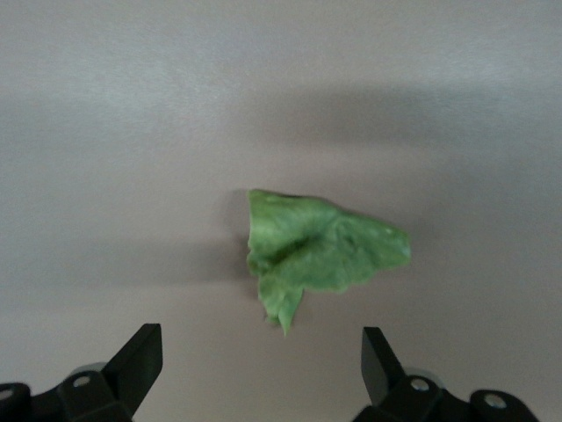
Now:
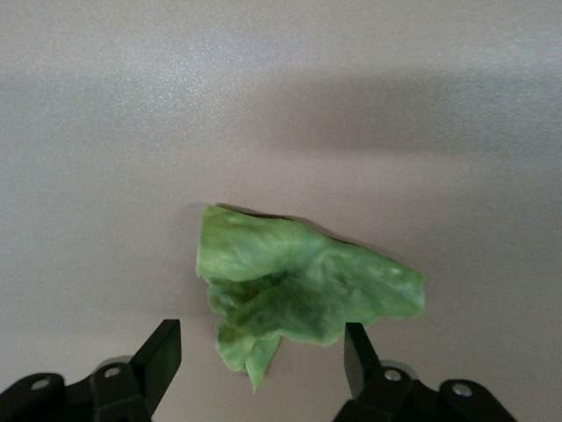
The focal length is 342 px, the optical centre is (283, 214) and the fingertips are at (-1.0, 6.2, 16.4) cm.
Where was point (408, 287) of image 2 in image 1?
[398, 242]
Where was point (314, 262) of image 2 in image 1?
[330, 227]
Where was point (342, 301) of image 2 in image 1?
[350, 256]
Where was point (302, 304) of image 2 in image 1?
[321, 261]
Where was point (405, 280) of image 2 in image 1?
[395, 237]
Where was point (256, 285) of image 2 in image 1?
[285, 250]
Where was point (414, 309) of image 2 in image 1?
[403, 258]
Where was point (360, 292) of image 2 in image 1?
[363, 249]
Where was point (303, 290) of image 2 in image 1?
[322, 249]
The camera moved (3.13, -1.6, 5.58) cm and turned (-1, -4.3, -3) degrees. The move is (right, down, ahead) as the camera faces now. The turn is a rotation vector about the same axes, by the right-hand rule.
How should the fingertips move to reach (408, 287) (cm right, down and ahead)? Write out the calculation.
Match in image 1: (398, 242)
Lens distortion: small
Without the rotation = (398, 242) rotated by (1, 4.3, 3) degrees = (426, 244)
Disparity in y = 244 - 287 = -43 px
Pixels from centre = 244 - 214 = 30 px
Depth = (focal length · move down - pixels from centre · move ahead) / disparity = (342 · (-1.6) - 30 · 5.58) / (-43) = (-547.2 - 167.4) / (-43) = -714.6 / (-43) = 16.6 cm
Right of the camera = (x - centre x) · depth / focal length = (408 - 283) · 16.6 / 342 = 6.1 cm
Down from the camera = (y - centre y) · depth / focal length = (287 - 214) · 16.6 / 342 = 3.5 cm
Offset = (right, down, depth) - fingertips = (6.1, 3.5, 16.6) - (-1.0, 6.2, 16.4) = (7.1, -2.7, 0.2) cm
If I closed now, would that point be between the fingertips? no
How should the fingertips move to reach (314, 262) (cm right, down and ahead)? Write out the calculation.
Match in image 1: (330, 227)
Lens distortion: small
Without the rotation = (330, 227) rotated by (1, 4.3, 3) degrees = (356, 224)
Disparity in x = 356 - 314 = 42 px
Pixels from centre = 356 - 283 = 73 px
Depth = (focal length · move right - pixels from centre · move ahead) / disparity = (342 · 3.13 - 73 · 5.58) / 42 = (1070.46 - 407.34) / 42 = 663.12 / 42 = 15.8 cm
Right of the camera = (x - centre x) · depth / focal length = (314 - 283) · 15.8 / 342 = 1.4 cm
Down from the camera = (y - centre y) · depth / focal length = (262 - 214) · 15.8 / 342 = 2.2 cm
Offset = (right, down, depth) - fingertips = (1.4, 2.2, 15.8) - (-1.0, 6.2, 16.4) = (2.4, -4.0, -0.6) cm
If I closed now, would that point be between the fingertips? no
